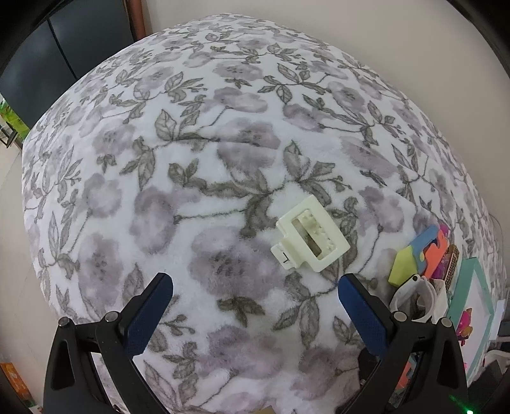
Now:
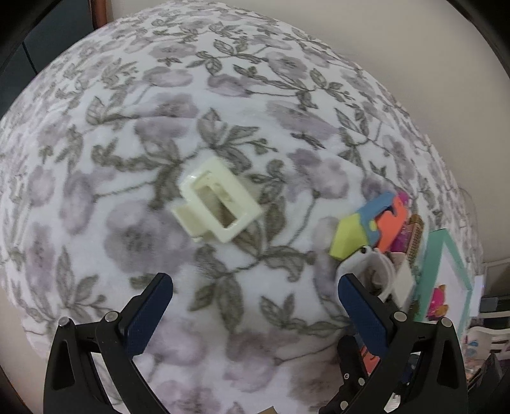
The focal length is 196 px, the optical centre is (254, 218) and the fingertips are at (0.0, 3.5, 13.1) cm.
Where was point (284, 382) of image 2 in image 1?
[339, 390]
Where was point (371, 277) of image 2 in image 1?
[416, 300]
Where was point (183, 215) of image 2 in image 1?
[286, 247]
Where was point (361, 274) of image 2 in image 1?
[409, 298]
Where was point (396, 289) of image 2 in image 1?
[435, 311]
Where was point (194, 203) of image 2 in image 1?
[293, 236]
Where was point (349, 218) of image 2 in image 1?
[404, 250]
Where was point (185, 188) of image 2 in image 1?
[284, 221]
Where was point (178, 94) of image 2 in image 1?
[258, 122]
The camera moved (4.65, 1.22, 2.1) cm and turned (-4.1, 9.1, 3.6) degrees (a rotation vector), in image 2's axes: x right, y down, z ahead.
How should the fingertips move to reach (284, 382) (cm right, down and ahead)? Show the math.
Match in image 1: (339, 390)
Lens distortion: too large to triangulate
Estimated depth ~ 12.8 cm
Right of the camera ~ 2.7 cm
Down from the camera ~ 14.6 cm
From the fingertips = (right, down, depth) - fingertips = (2.7, 14.6, 12.8) - (0.0, 3.5, 13.1) = (2.7, 11.1, -0.3) cm
Between the fingers? no
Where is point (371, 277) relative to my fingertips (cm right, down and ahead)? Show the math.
Match in image 1: (416, 300)
Lens distortion: too large to triangulate
Estimated depth ~ 16.4 cm
Right of the camera ~ 11.7 cm
Down from the camera ~ 5.9 cm
From the fingertips = (right, down, depth) - fingertips = (11.7, 5.9, 16.4) - (0.0, 3.5, 13.1) = (11.7, 2.4, 3.3) cm
Between the fingers? no
